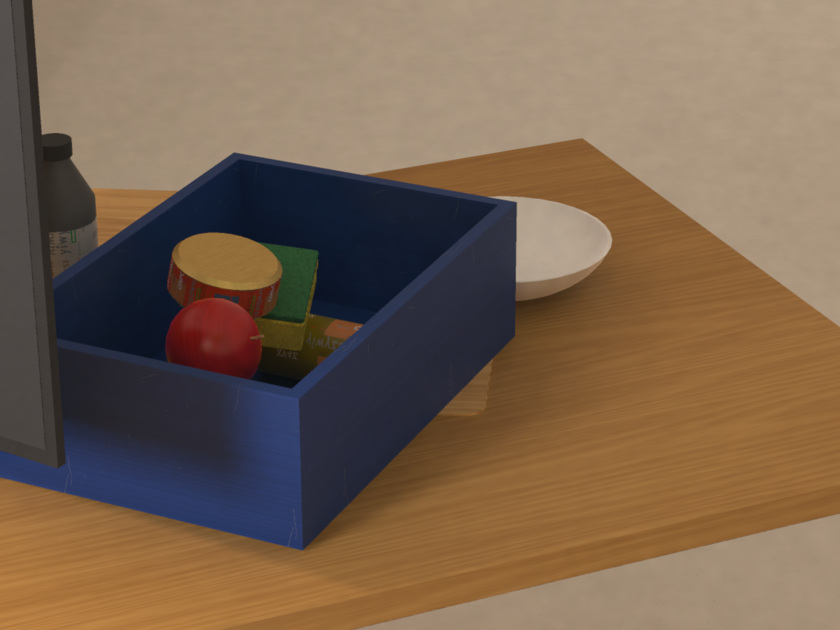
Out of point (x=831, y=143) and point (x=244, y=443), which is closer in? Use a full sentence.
Measured from the camera, the closer of point (x=831, y=143) and point (x=244, y=443) is point (x=244, y=443).
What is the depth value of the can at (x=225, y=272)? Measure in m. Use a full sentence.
Measured from the camera, the can at (x=225, y=272) is 1.90 metres away.
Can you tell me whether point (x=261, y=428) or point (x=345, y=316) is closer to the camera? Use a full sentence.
From the camera's viewpoint, the closer of point (x=261, y=428) and point (x=345, y=316) is point (x=261, y=428).
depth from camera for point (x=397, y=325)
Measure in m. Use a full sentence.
From the viewpoint of this photo, point (x=397, y=325) is 1.85 metres away.
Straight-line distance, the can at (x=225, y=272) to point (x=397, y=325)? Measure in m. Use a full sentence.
Measured point to point, the can at (x=225, y=272) and point (x=397, y=325) are 0.14 metres apart.
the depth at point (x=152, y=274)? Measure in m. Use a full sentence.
Point (x=152, y=274) has a depth from the camera of 2.01 metres.
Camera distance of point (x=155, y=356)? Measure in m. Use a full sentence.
The depth of point (x=155, y=356) is 2.04 metres.
